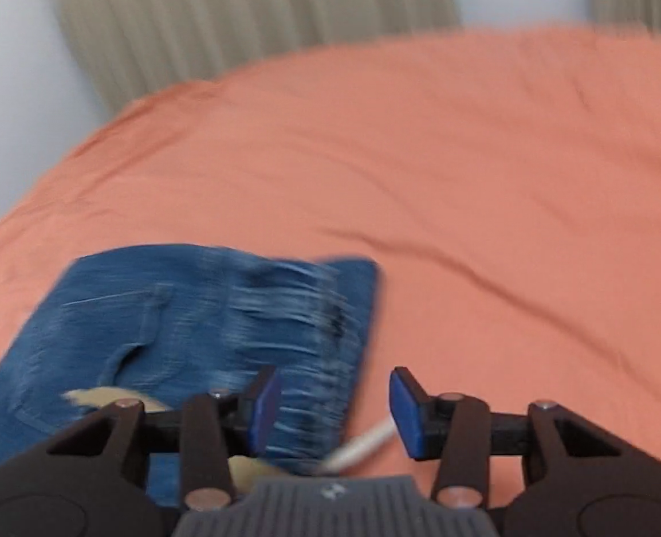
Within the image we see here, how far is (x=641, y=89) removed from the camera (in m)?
0.41

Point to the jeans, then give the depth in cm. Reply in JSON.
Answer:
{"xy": [156, 341], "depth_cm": 25.5}

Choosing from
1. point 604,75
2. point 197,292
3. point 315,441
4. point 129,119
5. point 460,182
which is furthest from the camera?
point 129,119

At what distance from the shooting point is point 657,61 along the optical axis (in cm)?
47.8

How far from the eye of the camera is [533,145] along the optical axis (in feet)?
1.22

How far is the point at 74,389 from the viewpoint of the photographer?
0.24 meters

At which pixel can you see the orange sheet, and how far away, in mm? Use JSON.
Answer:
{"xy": [539, 231], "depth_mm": 287}

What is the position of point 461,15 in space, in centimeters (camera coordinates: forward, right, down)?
(113.6, 40.8, -80.5)

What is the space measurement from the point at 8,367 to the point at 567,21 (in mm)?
1735

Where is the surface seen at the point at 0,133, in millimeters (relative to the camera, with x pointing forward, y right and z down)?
(1017, -1067, -434)

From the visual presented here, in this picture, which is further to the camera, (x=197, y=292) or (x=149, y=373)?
(x=197, y=292)

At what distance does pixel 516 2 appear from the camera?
1.17 metres

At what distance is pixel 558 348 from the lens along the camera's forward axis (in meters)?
0.22

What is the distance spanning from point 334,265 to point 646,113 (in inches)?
15.96

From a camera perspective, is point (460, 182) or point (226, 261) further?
point (460, 182)

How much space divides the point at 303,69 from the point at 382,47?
0.16m

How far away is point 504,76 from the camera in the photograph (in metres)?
0.51

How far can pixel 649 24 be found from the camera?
3.191 feet

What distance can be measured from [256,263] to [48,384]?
18.6cm
